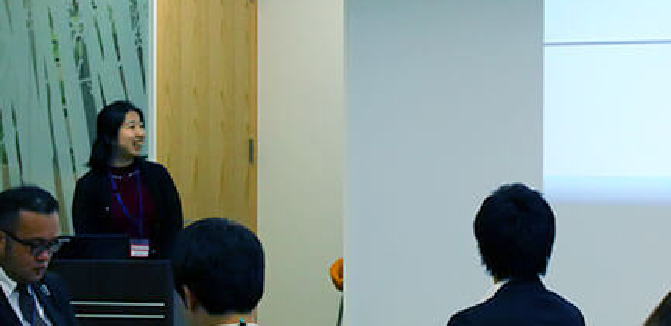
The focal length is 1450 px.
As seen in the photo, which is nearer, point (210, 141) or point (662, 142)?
point (662, 142)

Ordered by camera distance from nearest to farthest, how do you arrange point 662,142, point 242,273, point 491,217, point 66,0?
point 242,273 < point 491,217 < point 662,142 < point 66,0

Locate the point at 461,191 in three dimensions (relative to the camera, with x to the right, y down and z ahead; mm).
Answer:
(595, 132, 6856)

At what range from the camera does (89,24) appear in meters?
8.80

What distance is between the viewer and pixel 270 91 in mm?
9748

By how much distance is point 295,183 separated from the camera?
965 centimetres

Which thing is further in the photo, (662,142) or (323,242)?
(323,242)

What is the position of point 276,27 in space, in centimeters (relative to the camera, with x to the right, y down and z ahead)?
(-39, -90, 971)

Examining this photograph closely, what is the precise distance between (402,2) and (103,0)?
2539 millimetres

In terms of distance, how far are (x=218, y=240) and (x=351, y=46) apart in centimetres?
395

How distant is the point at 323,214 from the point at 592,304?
3.26 meters

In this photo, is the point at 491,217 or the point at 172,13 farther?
the point at 172,13

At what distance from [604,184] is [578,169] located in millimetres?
142

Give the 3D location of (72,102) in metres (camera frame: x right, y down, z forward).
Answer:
(-1.54, -0.36, 8.72)

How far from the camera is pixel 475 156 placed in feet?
22.4

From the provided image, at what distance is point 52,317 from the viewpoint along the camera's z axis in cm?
492

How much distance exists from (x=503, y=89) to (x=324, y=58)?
2.96 meters

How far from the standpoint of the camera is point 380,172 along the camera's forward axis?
7.07 m

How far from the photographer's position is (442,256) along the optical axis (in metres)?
6.91

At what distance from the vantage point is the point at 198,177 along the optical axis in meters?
9.34

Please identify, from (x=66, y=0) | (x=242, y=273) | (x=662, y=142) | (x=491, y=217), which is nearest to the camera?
(x=242, y=273)

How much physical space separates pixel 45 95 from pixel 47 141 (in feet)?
0.85

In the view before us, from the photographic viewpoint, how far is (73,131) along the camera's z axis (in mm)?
8748
